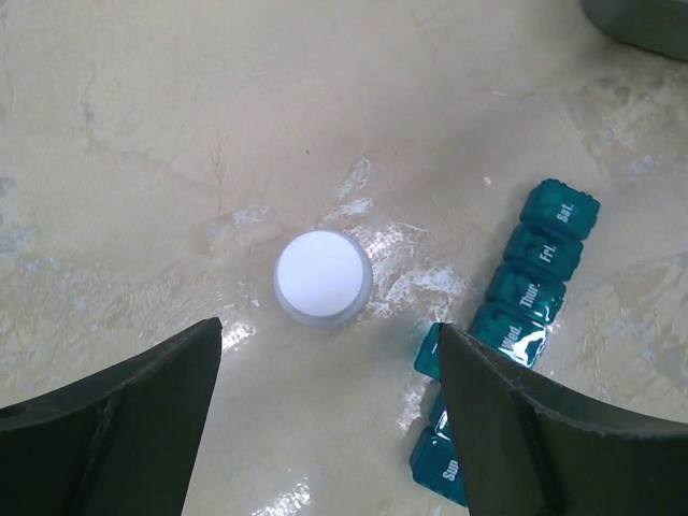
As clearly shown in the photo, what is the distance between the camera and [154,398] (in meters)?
0.096

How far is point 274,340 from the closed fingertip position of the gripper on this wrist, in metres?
0.129

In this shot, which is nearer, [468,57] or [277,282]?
[277,282]

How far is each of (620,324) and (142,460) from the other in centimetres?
28.9

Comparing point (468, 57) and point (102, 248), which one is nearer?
point (102, 248)

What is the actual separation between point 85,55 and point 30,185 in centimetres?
9.8

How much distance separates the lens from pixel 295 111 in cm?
28.7

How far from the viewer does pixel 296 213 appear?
0.913 ft

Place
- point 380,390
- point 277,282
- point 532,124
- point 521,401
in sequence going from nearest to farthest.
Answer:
point 521,401 < point 277,282 < point 380,390 < point 532,124

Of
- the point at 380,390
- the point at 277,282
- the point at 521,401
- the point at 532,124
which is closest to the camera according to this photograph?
the point at 521,401

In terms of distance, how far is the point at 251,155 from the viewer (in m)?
0.283

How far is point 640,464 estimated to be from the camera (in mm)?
47

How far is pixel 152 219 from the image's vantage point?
276 millimetres

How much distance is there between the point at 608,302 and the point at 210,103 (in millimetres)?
301

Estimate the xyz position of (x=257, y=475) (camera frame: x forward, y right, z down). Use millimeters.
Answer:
(257, -58, 133)

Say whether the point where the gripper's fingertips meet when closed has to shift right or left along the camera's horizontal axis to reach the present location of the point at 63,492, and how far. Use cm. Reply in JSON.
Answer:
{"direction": "left", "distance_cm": 3.8}

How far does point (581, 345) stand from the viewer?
271mm

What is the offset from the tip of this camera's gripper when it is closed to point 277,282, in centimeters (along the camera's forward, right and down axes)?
(3.9, -2.4, -1.5)

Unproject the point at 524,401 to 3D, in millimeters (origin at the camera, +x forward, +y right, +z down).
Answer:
(78, 33, 26)

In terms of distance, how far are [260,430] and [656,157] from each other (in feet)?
1.062

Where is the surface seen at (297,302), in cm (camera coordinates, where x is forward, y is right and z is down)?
(18.5, -2.4, 1.8)

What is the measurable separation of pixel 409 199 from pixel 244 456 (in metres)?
0.195

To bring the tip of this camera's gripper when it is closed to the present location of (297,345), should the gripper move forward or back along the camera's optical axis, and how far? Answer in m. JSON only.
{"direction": "forward", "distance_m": 0.120}

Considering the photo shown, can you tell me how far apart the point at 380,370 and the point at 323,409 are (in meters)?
0.043

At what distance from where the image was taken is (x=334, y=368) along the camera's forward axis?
267mm

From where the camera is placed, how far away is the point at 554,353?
27.0 centimetres

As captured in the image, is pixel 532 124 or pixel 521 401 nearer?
pixel 521 401
